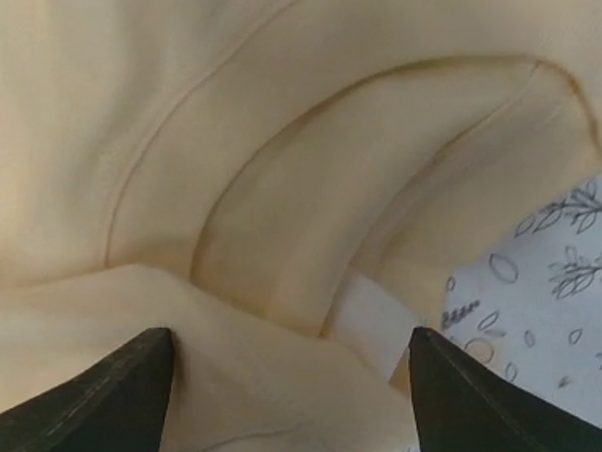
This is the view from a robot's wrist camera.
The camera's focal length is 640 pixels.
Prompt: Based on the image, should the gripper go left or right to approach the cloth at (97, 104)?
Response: left

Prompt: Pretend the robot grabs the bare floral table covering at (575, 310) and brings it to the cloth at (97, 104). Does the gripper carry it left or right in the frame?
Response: left

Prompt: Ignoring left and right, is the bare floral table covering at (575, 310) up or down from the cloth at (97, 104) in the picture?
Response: down

